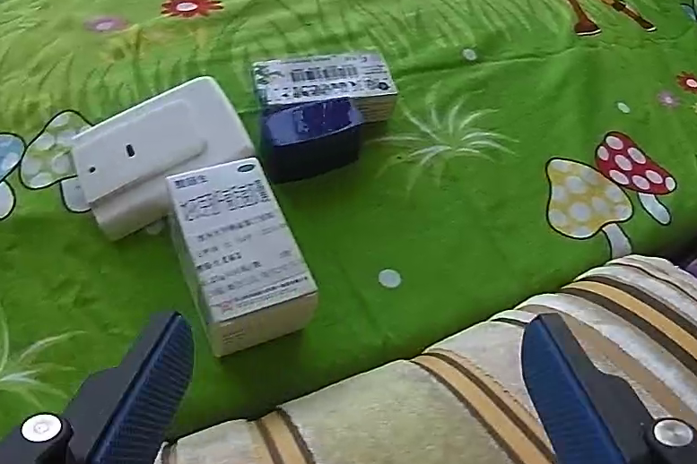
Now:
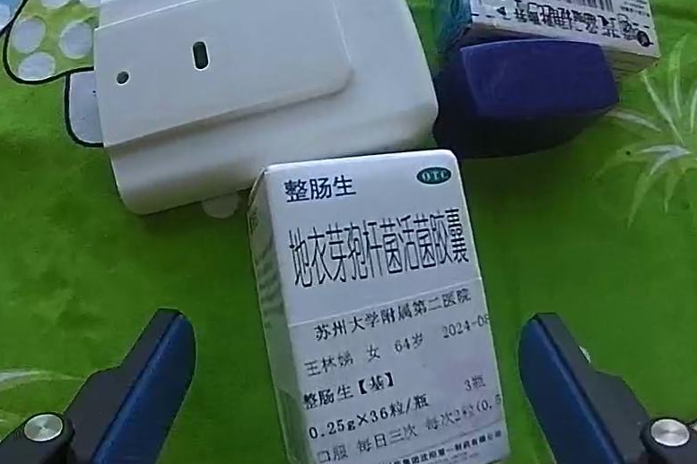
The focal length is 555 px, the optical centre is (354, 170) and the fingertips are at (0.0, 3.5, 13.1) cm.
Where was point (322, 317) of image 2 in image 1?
[200, 231]
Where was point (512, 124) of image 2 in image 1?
[298, 149]
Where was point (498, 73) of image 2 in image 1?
[287, 125]
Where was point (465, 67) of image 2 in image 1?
[265, 126]
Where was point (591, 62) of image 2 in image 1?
[342, 107]
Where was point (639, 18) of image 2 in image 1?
[379, 75]
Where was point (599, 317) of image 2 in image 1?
[394, 255]
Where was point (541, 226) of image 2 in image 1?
[339, 210]
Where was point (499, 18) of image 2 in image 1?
[284, 99]
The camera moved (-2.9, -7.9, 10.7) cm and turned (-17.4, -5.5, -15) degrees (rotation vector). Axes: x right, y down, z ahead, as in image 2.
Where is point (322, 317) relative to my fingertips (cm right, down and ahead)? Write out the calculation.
In image 1: (200, 231)
Lens distortion: small
Without the rotation = (200, 231) rotated by (17.4, 5.5, 15) degrees = (265, 28)
Parallax in y = 28 - 317 = -289 px
Pixels from centre = 28 - 170 = -142 px
Depth = (focal length * move down - pixels from centre * move ahead) / parallax = (555 * (-7.9) - (-142) * 10.7) / (-289) = (-4384.5 - (-1519.4)) / (-289) = -2865.1 / (-289) = 9.9 cm
Right of the camera = (x - centre x) * depth / focal length = (322 - 354) * 9.9 / 555 = -0.6 cm
Down from the camera = (y - centre y) * depth / focal length = (317 - 170) * 9.9 / 555 = 2.6 cm
Offset = (right, down, depth) - fingertips = (-0.6, 2.6, 9.9) - (0.0, 3.5, 13.1) = (-0.6, -0.9, -3.2) cm
Between the fingers? maybe
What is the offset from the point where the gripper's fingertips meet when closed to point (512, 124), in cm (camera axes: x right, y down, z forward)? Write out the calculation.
In image 1: (298, 149)
Lens distortion: small
Without the rotation = (298, 149) rotated by (17.4, 5.5, 15) degrees = (380, -33)
Parallax in y = -33 - 124 = -157 px
Pixels from centre = -33 - 170 = -203 px
Depth = (focal length * move down - pixels from centre * move ahead) / parallax = (555 * (-7.9) - (-203) * 10.7) / (-157) = (-4384.5 - (-2172.1)) / (-157) = -2212.4 / (-157) = 14.1 cm
Right of the camera ≈ 4.2 cm
Down from the camera ≈ -1.2 cm
Offset = (right, down, depth) - fingertips = (4.2, -1.2, 14.1) - (0.0, 3.5, 13.1) = (4.2, -4.7, 1.0) cm
Between the fingers? no
